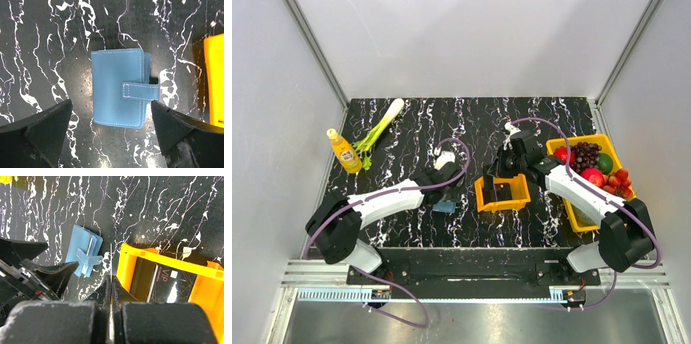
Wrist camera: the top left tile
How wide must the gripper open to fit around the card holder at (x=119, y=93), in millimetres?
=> 91
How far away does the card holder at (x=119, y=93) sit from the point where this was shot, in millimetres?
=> 179
